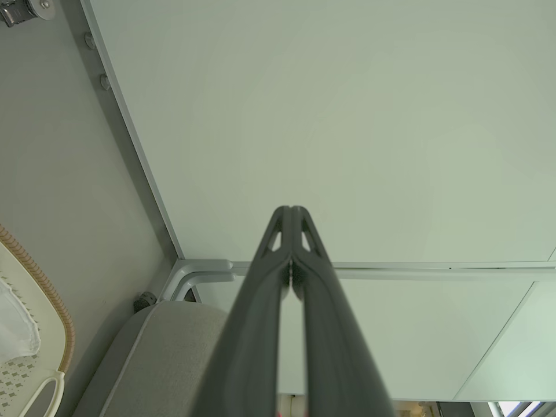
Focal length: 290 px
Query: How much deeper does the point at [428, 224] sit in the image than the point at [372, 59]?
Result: 22 centimetres
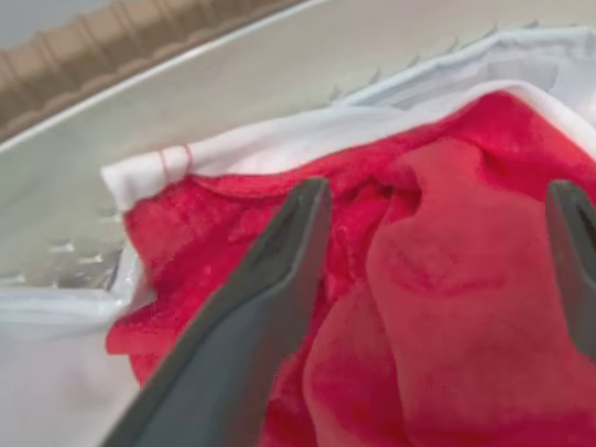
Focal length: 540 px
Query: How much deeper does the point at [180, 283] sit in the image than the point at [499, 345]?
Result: 4 centimetres
